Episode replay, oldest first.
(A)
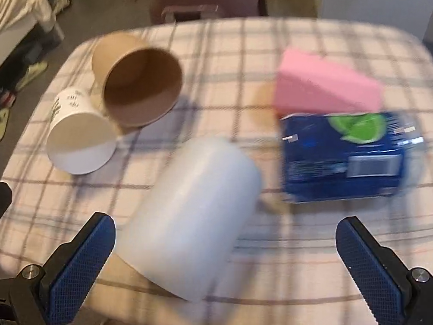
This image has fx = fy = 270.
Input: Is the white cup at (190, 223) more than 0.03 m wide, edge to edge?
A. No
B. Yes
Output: B.
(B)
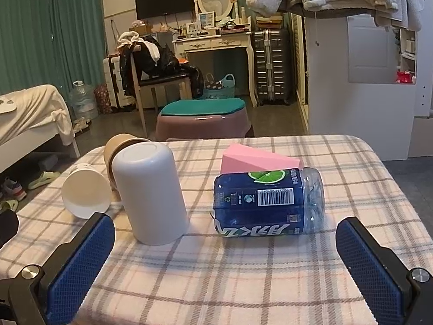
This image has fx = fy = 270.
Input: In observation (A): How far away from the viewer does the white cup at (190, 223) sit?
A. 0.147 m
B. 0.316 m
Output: A.
